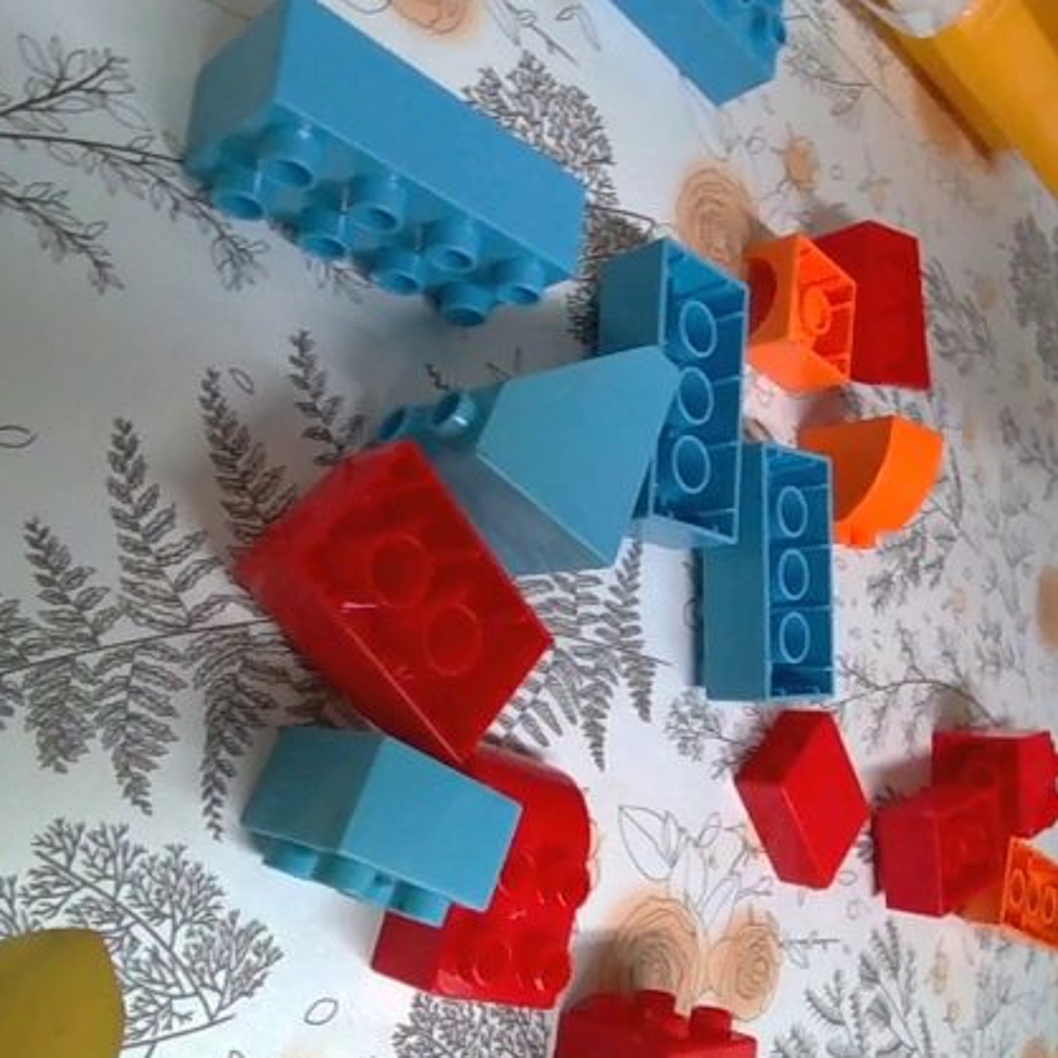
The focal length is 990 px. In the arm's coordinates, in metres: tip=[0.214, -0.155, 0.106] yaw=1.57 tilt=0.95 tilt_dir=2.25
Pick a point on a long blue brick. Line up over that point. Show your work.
Long blue brick: at (320, 135)
Going straight down, the gripper lands at: (176, 861)
Error right in the image ~ 0.006 m
Error up in the image ~ 0.111 m
Image right, in the arm's axes = (cos(yaw), sin(yaw)) = (cos(1.57), sin(1.57)) = (0.001, 1.000)
Image up, in the arm's axes = (-sin(yaw), cos(yaw)) = (-1.000, 0.001)
Move = error right * image right + error up * image up = 0.006 * (0.001, 1.000) + 0.111 * (-1.000, 0.001) = (-0.111, 0.006) m
New position = tip + move = (0.214, -0.155) + (-0.111, 0.006) = (0.103, -0.149) m
Length of the move = sqrt((-0.111)**2 + 0.006**2) = 0.111 m
Lined up to begin with (within 0.02 m)? 0.111 >= 0.02, so no
